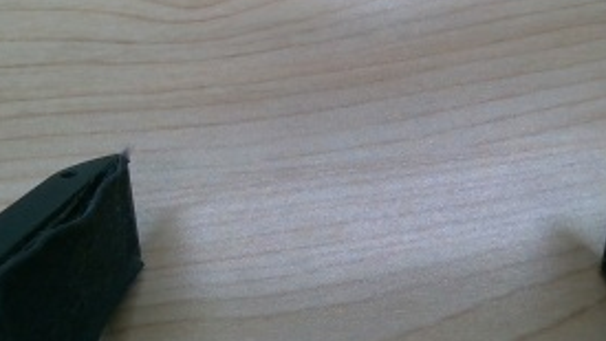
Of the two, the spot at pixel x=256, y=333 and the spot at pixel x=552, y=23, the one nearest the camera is the spot at pixel x=256, y=333.
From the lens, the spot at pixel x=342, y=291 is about 9 cm away.
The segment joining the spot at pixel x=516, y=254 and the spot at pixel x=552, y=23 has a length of 6 cm.
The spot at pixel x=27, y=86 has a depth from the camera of 12 cm.
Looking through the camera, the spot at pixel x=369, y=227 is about 10 cm away.
